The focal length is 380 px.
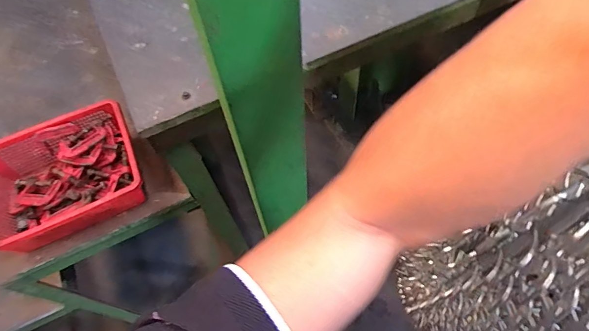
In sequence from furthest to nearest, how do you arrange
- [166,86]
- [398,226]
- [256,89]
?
[166,86] → [256,89] → [398,226]

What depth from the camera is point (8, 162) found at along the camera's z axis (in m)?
0.772

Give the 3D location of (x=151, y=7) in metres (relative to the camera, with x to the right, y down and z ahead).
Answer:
(-0.268, -0.297, 0.711)

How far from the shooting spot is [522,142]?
0.499 feet

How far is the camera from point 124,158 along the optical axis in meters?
0.785

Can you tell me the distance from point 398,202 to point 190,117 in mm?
468

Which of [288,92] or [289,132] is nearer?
[288,92]

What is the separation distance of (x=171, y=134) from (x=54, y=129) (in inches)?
12.37

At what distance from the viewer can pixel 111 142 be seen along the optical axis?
0.787 metres

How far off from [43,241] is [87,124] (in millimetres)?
247

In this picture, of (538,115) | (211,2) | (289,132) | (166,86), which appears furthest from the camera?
(166,86)

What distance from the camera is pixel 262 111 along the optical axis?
376 millimetres

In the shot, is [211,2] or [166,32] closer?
[211,2]

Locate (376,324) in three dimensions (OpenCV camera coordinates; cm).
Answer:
(30.4, 59.2, 140.9)

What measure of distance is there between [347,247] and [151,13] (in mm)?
668

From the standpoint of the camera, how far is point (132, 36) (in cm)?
67.6

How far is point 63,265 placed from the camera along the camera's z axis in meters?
0.770

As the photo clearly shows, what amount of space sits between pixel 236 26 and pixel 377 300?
4.443 ft

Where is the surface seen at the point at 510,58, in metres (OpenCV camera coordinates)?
(0.083, -0.041, 0.146)

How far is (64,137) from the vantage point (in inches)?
31.25

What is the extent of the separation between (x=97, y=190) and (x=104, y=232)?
0.088 m

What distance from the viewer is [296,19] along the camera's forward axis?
308 mm

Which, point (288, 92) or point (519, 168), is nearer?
point (519, 168)
